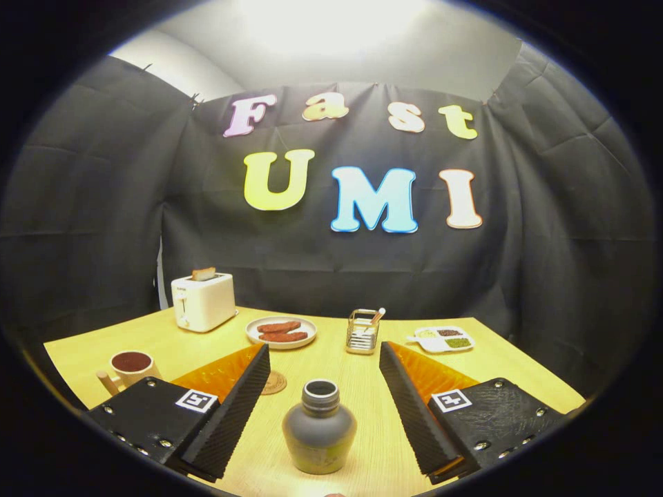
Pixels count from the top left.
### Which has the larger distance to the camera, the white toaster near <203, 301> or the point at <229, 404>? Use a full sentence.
Of the white toaster near <203, 301> and the point at <229, 404>, the one sitting further away is the white toaster near <203, 301>.

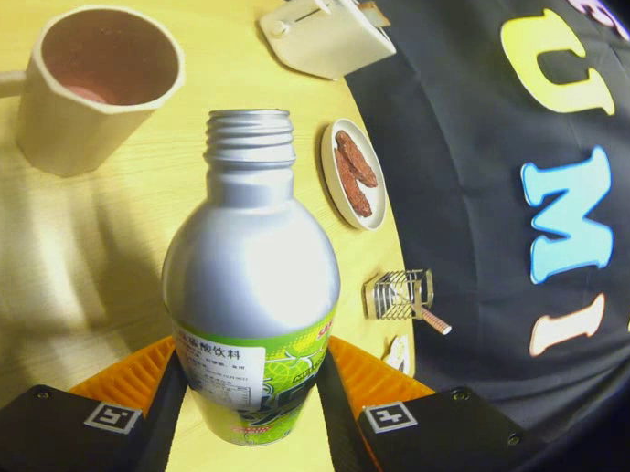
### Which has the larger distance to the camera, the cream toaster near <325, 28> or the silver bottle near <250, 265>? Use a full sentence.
Of the cream toaster near <325, 28> and the silver bottle near <250, 265>, the one sitting further away is the cream toaster.

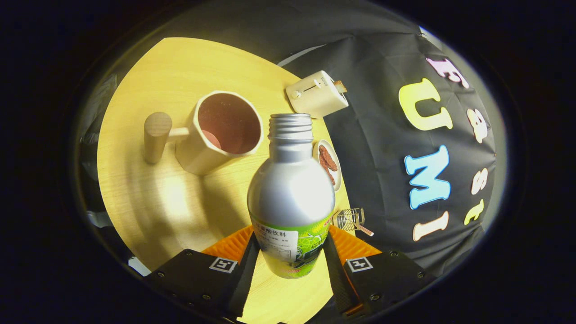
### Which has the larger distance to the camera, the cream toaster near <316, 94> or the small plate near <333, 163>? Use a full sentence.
Of the cream toaster near <316, 94> and the small plate near <333, 163>, the one sitting further away is the small plate.

